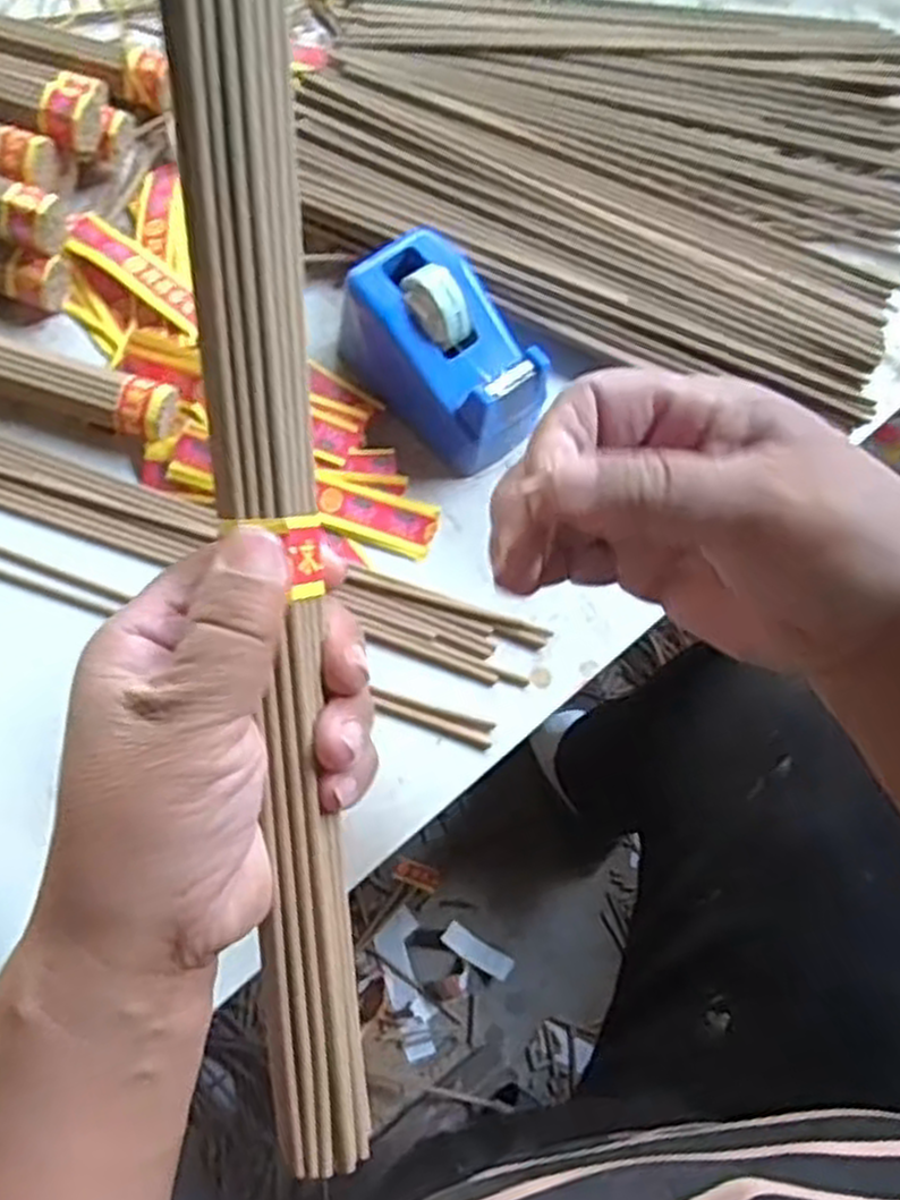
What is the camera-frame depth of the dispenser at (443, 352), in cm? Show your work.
Edges: (361, 259), (516, 448)
Physical span parallel to the image plane ≈ 11.4 cm
Span in pixels = √((516 − 361)² + (448 − 259)²) = 244 px
Focal length ≈ 900 px
Depth = focal length × physical span / span in pixels = 900 × 11.4 / 244 = 42.0 cm
